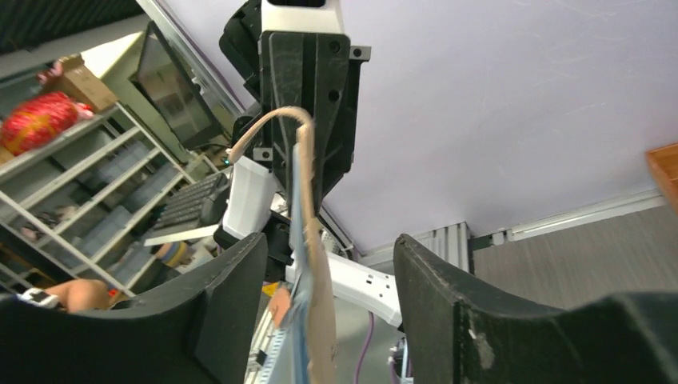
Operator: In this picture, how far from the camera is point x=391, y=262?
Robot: ~84.6 cm.
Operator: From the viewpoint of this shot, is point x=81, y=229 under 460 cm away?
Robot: Yes.
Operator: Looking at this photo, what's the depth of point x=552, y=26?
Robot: ~52.9 cm.
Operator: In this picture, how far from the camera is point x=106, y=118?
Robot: ~379.3 cm.
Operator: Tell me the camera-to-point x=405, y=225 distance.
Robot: ~85.6 cm.
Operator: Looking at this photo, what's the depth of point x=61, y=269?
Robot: ~317.1 cm.
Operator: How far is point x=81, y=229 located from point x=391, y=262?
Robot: ~353.3 cm.
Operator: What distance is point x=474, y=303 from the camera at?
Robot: ~7.0 cm.
